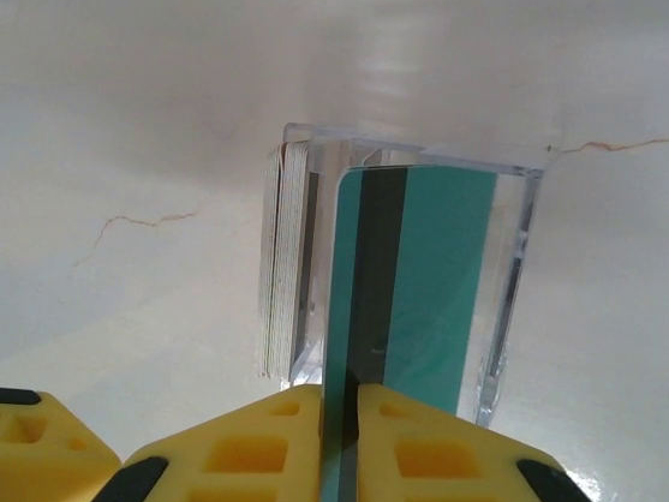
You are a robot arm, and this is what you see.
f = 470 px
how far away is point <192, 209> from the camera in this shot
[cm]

24.9

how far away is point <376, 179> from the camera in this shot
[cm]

8.9

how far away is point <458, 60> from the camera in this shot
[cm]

17.3

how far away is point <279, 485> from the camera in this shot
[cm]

5.9

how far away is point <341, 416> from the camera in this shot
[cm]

8.9

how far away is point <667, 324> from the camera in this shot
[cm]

16.1

